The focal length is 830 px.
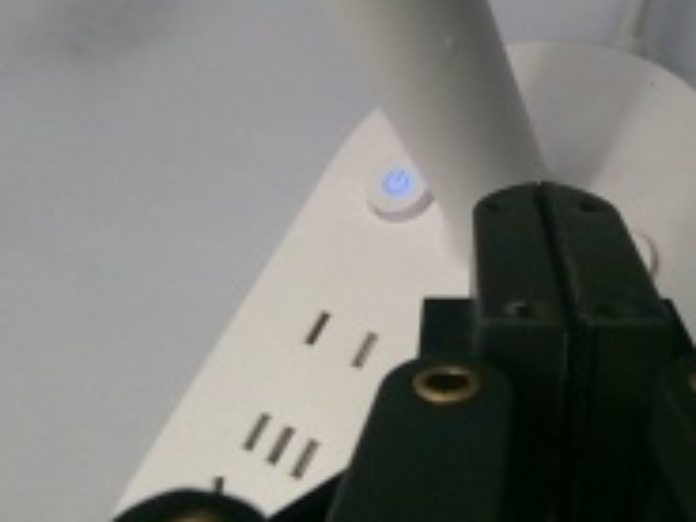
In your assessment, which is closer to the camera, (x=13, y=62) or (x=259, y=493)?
(x=259, y=493)

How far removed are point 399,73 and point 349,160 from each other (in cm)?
7.9

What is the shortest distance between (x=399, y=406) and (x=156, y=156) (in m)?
0.21

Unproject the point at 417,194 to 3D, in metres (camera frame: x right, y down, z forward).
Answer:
(0.016, -0.015, 0.178)

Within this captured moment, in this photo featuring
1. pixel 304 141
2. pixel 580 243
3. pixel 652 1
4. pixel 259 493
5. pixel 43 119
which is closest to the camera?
pixel 580 243

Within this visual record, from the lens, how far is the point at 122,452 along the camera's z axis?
219 millimetres

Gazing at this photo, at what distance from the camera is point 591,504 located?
77 mm

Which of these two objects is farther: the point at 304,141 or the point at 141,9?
the point at 141,9

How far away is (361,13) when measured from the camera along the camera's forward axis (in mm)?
105

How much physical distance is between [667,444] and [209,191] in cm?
19.4

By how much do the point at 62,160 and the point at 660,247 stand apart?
19.6 cm

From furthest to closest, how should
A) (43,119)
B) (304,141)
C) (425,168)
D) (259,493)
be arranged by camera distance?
(43,119), (304,141), (259,493), (425,168)

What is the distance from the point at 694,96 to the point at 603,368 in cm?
11.8

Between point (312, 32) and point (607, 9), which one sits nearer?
point (607, 9)

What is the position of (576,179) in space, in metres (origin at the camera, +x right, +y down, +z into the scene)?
(0.049, -0.017, 0.170)

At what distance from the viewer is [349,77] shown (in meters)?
0.24

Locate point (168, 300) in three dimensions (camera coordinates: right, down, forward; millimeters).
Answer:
(-48, 10, 234)

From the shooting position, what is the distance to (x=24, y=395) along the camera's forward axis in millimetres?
240

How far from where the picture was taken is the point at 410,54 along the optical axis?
0.11m

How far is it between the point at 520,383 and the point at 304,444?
9.7 centimetres

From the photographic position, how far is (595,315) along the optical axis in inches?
2.90

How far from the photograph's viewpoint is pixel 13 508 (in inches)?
8.87

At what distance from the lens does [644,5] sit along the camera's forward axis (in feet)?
0.66
